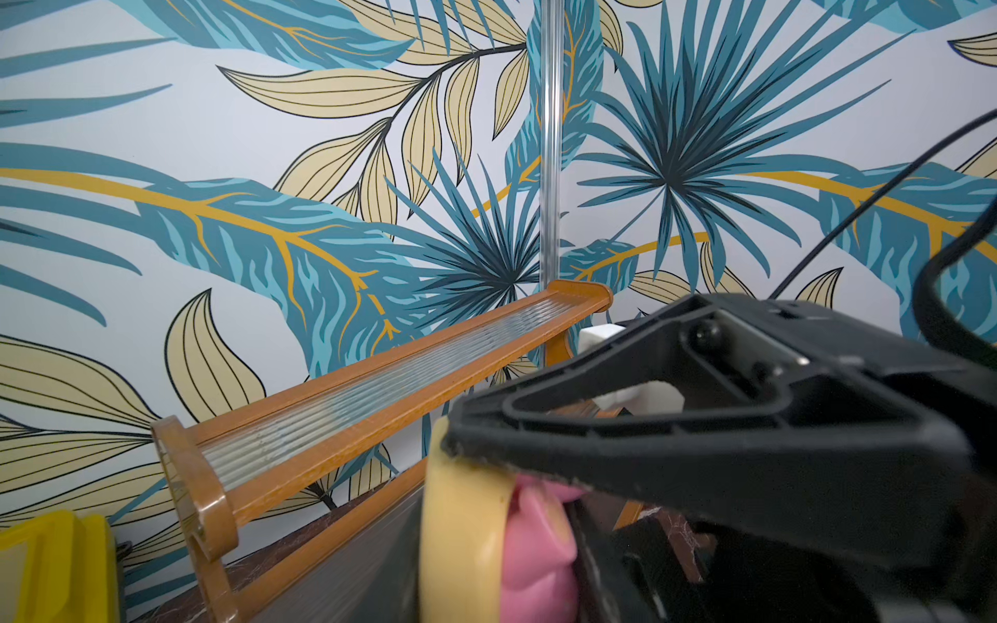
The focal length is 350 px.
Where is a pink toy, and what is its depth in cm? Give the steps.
Position in the image: (538, 552)
Edge pixels: (503, 549), (576, 552)
Size in pixels = √((576 − 503)² + (552 − 549)²) = 73 px
True size ≈ 1.5 cm
Depth = focal length × true size ÷ size in pixels = 350 × 1.5 ÷ 73 = 7.2 cm
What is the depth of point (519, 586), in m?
0.07
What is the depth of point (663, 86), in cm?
59.7
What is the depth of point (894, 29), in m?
0.41
